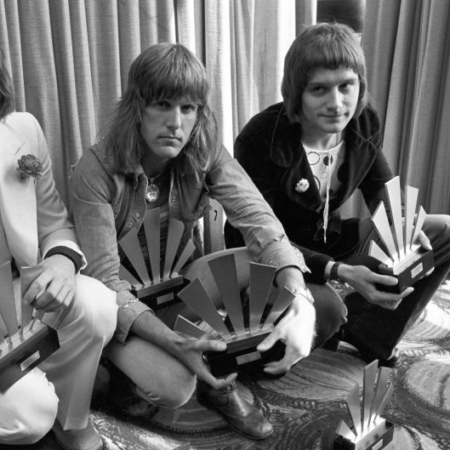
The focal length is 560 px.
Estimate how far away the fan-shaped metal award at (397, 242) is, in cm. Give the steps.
Opposite edges: (388, 180), (405, 291)
Real span: about 26.5 cm
Span in pixels = sqrt((405 - 388)^2 + (291 - 180)^2) = 112 px
Distance = focal length * real span / span in pixels = 560 * 26.5 / 112 = 132.5 cm
